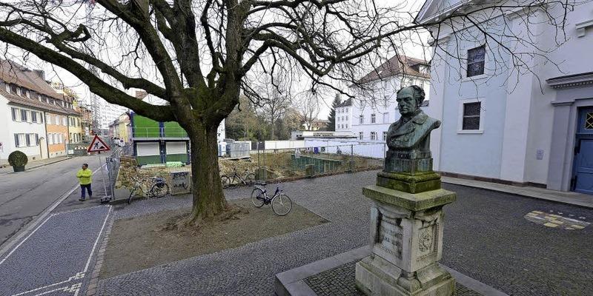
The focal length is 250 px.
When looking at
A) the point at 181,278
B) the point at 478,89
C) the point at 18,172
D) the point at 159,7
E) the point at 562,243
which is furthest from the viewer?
the point at 18,172

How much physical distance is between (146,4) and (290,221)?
20.6 feet

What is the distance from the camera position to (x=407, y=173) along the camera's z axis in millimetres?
3287

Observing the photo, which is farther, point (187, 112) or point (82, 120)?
point (82, 120)

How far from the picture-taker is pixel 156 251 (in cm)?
555

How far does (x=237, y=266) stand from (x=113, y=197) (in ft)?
25.2

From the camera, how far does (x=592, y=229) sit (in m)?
6.32

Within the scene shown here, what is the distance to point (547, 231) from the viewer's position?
20.4ft

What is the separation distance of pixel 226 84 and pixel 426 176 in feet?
17.7

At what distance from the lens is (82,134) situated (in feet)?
176

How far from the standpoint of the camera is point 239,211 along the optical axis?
7.86 meters

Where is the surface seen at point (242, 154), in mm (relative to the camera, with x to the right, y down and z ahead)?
(-6377, 737, 29609)

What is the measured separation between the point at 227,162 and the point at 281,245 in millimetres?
18123

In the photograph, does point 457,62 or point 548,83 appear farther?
point 457,62

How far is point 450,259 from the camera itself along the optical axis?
16.4 ft

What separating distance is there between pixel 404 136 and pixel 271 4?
527 cm

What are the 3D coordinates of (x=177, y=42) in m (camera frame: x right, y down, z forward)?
(-3.32, -2.94, 7.05)

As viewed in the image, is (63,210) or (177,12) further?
(63,210)

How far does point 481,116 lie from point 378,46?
30.8 feet

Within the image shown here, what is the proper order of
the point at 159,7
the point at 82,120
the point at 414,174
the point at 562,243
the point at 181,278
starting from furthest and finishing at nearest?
the point at 82,120 > the point at 159,7 > the point at 562,243 > the point at 181,278 > the point at 414,174

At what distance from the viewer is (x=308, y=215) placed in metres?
7.71

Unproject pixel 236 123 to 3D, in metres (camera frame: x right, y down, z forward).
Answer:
(-10.93, -4.49, 45.78)

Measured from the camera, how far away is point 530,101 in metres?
10.2
